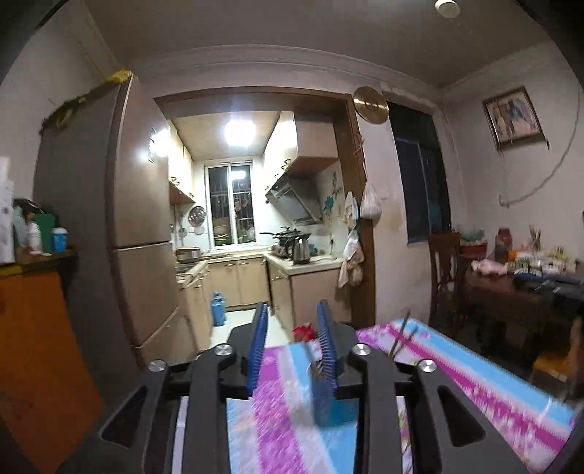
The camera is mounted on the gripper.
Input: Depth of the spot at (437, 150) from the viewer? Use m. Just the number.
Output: 1.89
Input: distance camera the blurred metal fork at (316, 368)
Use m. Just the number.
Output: 0.35
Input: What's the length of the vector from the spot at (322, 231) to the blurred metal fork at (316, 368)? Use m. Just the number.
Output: 2.16
